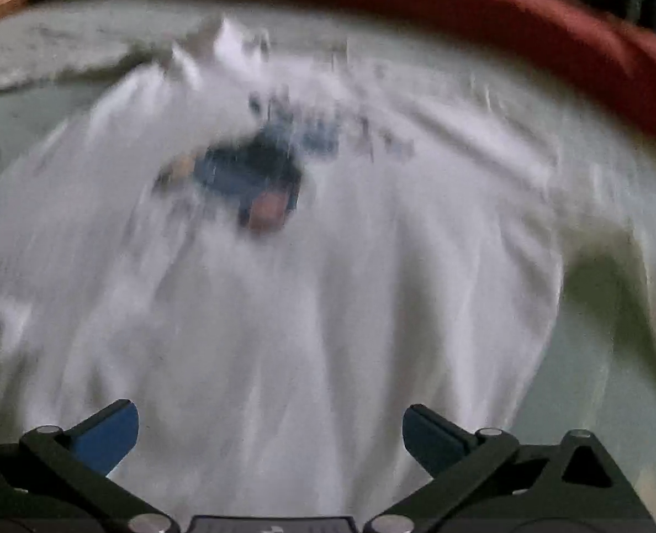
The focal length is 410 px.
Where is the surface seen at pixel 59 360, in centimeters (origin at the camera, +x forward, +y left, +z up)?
(16.8, 13.2, -4.5)

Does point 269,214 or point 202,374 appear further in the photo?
point 269,214

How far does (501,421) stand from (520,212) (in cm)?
15.8

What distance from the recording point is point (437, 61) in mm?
470

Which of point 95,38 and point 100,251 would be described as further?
point 95,38

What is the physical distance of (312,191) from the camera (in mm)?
258

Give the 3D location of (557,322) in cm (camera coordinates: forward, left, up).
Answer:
(22.3, -14.3, -3.0)

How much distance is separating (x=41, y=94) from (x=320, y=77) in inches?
12.42

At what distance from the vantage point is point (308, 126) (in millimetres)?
309

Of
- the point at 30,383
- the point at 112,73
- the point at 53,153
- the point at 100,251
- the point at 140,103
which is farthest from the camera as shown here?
the point at 112,73

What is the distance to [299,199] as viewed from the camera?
25.2 cm

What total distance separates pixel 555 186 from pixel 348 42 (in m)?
0.32

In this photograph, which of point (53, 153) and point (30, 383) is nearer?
point (30, 383)

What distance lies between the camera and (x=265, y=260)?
220 mm

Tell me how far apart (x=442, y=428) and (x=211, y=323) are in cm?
12.6

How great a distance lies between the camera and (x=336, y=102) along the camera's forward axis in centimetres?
34.2

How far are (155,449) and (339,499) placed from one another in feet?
0.27

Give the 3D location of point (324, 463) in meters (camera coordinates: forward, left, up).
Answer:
(0.159, 0.000, -0.082)

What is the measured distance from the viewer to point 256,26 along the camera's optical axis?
51.3 cm

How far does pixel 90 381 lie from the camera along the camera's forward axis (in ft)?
0.54

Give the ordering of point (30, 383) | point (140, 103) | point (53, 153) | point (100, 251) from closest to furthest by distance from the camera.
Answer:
point (30, 383) → point (100, 251) → point (53, 153) → point (140, 103)

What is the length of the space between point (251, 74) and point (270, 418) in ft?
1.10

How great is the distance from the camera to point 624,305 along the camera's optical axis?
24.2 centimetres
